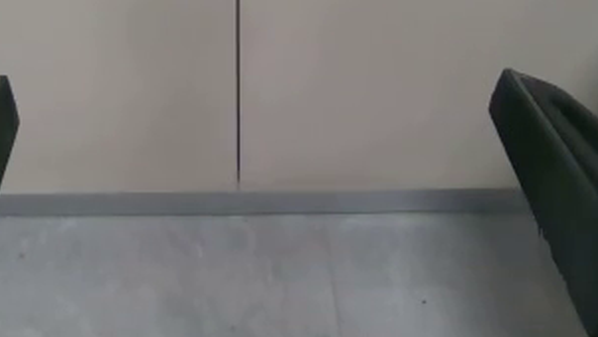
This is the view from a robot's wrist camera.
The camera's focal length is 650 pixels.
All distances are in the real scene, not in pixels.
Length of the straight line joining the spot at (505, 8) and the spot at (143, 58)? approximately 37.2 cm
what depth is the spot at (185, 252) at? approximately 91.6 cm
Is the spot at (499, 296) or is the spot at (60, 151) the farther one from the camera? the spot at (499, 296)
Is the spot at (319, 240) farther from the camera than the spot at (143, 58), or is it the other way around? the spot at (319, 240)
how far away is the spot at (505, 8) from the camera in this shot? approximately 66.4 cm
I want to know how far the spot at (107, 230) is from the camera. approximately 92.4 cm
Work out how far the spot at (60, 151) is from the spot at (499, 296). approximately 60.9 cm
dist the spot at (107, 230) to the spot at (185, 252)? approximately 12.1 cm
